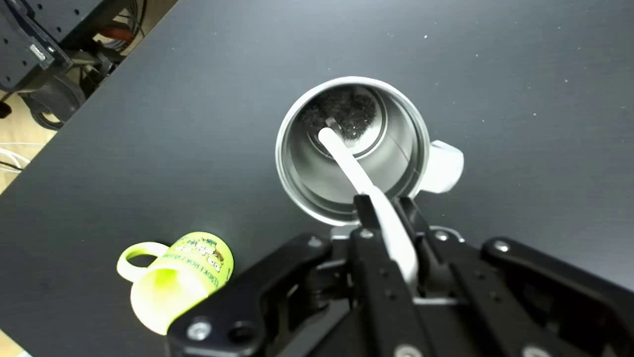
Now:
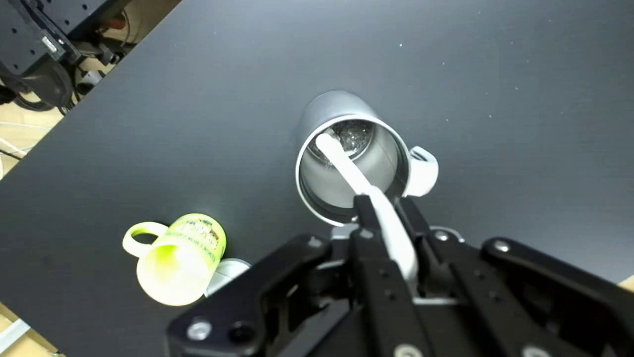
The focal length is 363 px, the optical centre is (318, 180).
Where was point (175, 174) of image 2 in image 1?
[176, 189]
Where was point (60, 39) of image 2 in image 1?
[50, 47]
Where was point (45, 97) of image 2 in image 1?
[61, 116]
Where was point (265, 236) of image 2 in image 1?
hidden
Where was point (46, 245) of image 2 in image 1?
[44, 268]
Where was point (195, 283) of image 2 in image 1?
hidden
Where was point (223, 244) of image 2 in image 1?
[229, 266]
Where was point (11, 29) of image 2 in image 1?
[3, 39]
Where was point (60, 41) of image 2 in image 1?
[50, 49]
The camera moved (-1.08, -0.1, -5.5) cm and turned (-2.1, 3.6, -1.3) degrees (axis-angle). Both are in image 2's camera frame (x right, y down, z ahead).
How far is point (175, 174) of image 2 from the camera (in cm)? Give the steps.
Same point in image 1: (176, 189)
Lens distortion: small
With the camera's turn undone = (176, 189) rotated by (2.1, -3.6, 1.3) degrees = (149, 172)
Disparity in x = 149 − 175 = -26 px
Pixels from centre = 149 − 318 = -169 px
Depth = (focal length × move right − pixels from centre × move ahead) / disparity = (363 × (-1.08) − (-169) × (-5.5)) / (-26) = (-392.04 − 929.5) / (-26) = -1321.54 / (-26) = 50.8 cm
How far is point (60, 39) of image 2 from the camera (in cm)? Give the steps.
Same point in image 1: (50, 47)
Lens distortion: small
With the camera's turn undone = (50, 47) rotated by (2.1, -3.6, 1.3) degrees = (12, 18)
Disparity in x = 12 − 60 = -48 px
Pixels from centre = 12 − 318 = -306 px
Depth = (focal length × move right − pixels from centre × move ahead) / disparity = (363 × (-1.08) − (-306) × (-5.5)) / (-48) = (-392.04 − 1683) / (-48) = -2075.04 / (-48) = 43.2 cm
